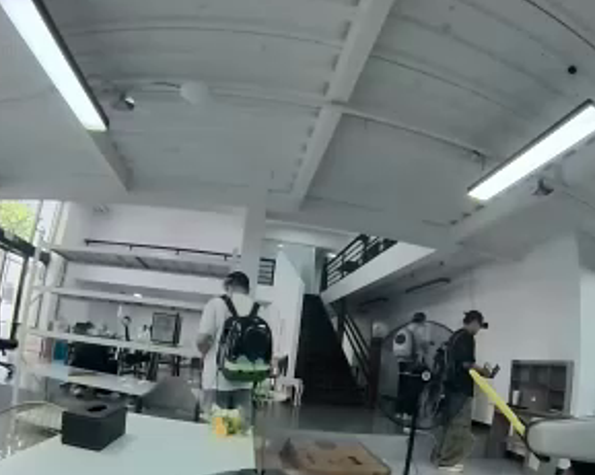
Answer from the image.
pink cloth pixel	not visible
camera depth of the spot at column 421, row 110	2.27 meters
viewer distance to the white table at column 112, row 461	0.55 meters
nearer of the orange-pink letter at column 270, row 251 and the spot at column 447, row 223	not in the image
camera range gap the spot at column 470, row 268 over the spot at column 132, row 441	4.28 meters
